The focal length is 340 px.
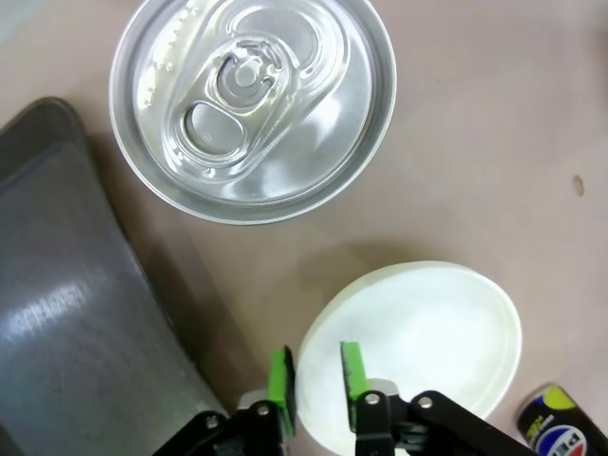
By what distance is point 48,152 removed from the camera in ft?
0.493

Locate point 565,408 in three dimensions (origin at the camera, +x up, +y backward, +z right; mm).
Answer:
(-131, -179, 196)

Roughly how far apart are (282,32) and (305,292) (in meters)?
0.130

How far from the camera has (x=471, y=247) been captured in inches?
6.98

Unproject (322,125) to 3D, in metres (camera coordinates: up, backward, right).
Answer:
(0.049, -0.151, 0.008)

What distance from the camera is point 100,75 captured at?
14.5 centimetres

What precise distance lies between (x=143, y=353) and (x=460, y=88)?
9.10 inches

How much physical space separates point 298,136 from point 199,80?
2.15 inches

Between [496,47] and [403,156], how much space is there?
8.9 centimetres

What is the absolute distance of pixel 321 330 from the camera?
134 millimetres

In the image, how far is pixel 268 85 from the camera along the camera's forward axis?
150 millimetres

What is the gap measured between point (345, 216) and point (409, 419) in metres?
0.104

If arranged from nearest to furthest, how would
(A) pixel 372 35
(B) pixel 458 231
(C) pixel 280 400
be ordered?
(C) pixel 280 400, (A) pixel 372 35, (B) pixel 458 231

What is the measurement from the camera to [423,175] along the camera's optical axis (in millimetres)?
167

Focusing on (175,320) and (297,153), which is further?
(175,320)

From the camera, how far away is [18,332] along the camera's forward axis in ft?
0.567

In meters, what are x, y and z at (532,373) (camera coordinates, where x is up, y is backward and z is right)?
(-0.106, -0.204, 0.173)

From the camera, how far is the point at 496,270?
0.597ft

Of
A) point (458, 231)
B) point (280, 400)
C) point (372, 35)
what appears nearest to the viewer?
point (280, 400)

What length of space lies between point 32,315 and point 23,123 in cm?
12.4

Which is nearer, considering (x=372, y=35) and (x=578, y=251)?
(x=372, y=35)

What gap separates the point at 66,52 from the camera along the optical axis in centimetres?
14.0
